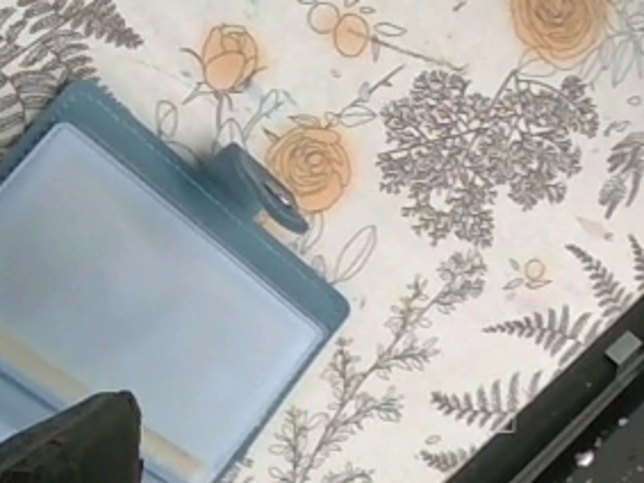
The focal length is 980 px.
If I drew a straight line from the surface at column 103, row 167 to the surface at column 458, row 283, how long would it be, in metres? Round it. Return JSON.

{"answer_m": 0.12}

whats closer to the camera the surface at column 271, row 265 or the surface at column 633, row 370
Return JSON.

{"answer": "surface at column 271, row 265"}

Let me know whether the surface at column 460, row 370 is farther from the camera than 0.45 m. Return JSON.

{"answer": false}

how far away is the surface at column 78, row 217 from the surface at column 460, row 370
Measure in metres. Round it. Return JSON.

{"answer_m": 0.14}

How much depth separates the surface at column 103, row 167 from the surface at column 458, row 283, in metres? Round it. Return JSON.

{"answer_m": 0.06}

